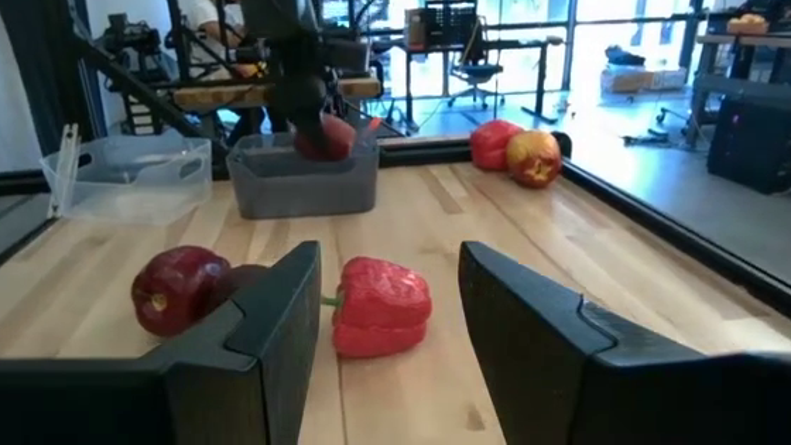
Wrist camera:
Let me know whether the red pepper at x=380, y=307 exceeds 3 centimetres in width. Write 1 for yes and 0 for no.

1

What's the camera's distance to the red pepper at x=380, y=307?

331 millimetres

